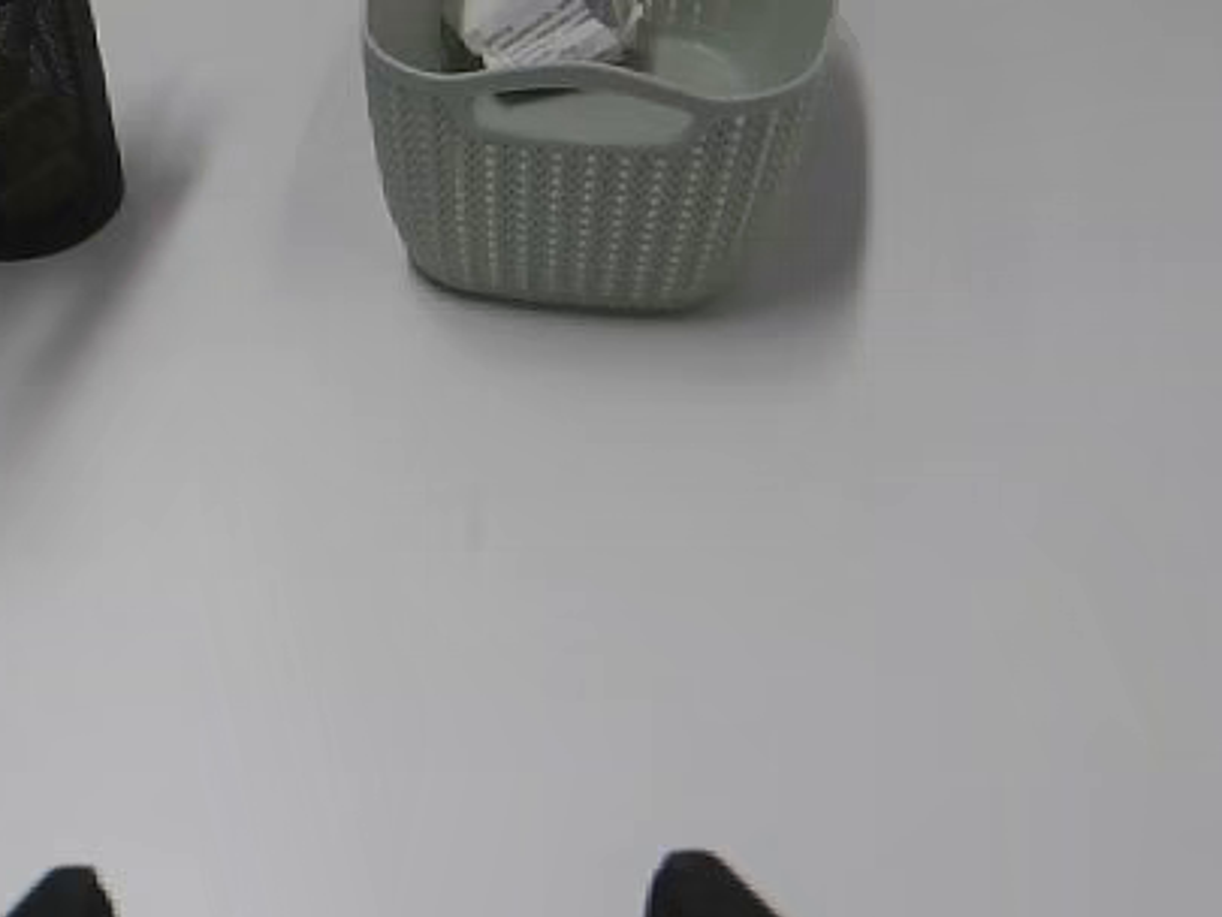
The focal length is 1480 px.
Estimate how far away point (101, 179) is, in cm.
54.3
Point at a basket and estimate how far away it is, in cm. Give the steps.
Position in the image: (611, 188)
Endpoints: (378, 155), (798, 155)
Apparent span = 798 − 378 = 420 px
Actual span ≈ 13.4 cm
Distance = focal length × actual span ÷ apparent span = 1480 × 13.4 ÷ 420 = 47.2 cm
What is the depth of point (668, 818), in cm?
39.1
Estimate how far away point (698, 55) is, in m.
0.607
